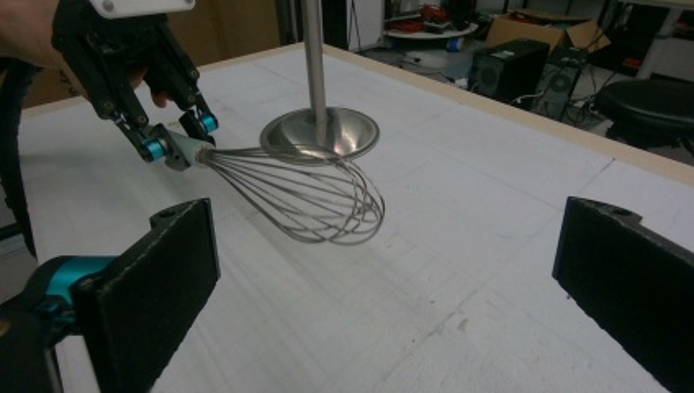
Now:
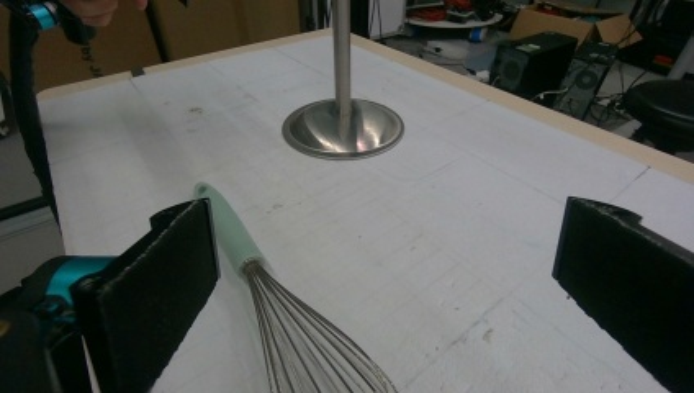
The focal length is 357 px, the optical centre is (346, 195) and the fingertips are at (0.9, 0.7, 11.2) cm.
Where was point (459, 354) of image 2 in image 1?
[435, 345]
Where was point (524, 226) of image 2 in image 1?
[497, 220]
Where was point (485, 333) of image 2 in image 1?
[460, 323]
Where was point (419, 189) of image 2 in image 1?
[395, 189]
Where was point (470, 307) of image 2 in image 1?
[445, 299]
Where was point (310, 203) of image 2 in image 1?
[288, 208]
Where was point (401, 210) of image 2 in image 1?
[378, 210]
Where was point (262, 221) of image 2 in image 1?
[240, 228]
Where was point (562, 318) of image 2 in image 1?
[534, 305]
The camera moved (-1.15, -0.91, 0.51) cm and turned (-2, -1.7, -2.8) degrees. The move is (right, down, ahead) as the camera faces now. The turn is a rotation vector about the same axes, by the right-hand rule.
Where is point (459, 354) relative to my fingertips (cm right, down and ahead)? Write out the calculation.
Same point in image 1: (435, 345)
Lens distortion: small
Without the rotation = (435, 345) rotated by (2, 1.7, 2.8) degrees = (438, 336)
Parallax in x = 438 - 459 = -21 px
Pixels from centre = 438 - 346 = 92 px
Depth = (focal length * move right - pixels from centre * move ahead) / parallax = (357 * (-1.15) - 92 * 0.51) / (-21) = (-410.55 - 46.92) / (-21) = -457.47 / (-21) = 21.8 cm
Right of the camera = (x - centre x) * depth / focal length = (459 - 346) * 21.8 / 357 = 6.9 cm
Down from the camera = (y - centre y) * depth / focal length = (354 - 195) * 21.8 / 357 = 9.7 cm
From the fingertips = (right, down, depth) - fingertips = (6.9, 9.7, 21.8) - (0.9, 0.7, 11.2) = (6.0, 9.0, 10.6) cm
Is that point where the fingertips would close? no
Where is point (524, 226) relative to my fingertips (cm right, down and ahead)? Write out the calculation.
Same point in image 1: (497, 220)
Lens distortion: small
Without the rotation = (497, 220) rotated by (2, 1.7, 2.8) degrees = (508, 215)
Parallax in x = 508 - 524 = -16 px
Pixels from centre = 508 - 346 = 162 px
Depth = (focal length * move right - pixels from centre * move ahead) / parallax = (357 * (-1.15) - 162 * 0.51) / (-16) = (-410.55 - 82.62) / (-16) = -493.17 / (-16) = 30.8 cm
Right of the camera = (x - centre x) * depth / focal length = (524 - 346) * 30.8 / 357 = 15.4 cm
Down from the camera = (y - centre y) * depth / focal length = (226 - 195) * 30.8 / 357 = 2.7 cm
From the fingertips = (right, down, depth) - fingertips = (15.4, 2.7, 30.8) - (0.9, 0.7, 11.2) = (14.5, 2.0, 19.6) cm
Is that point where the fingertips would close? no
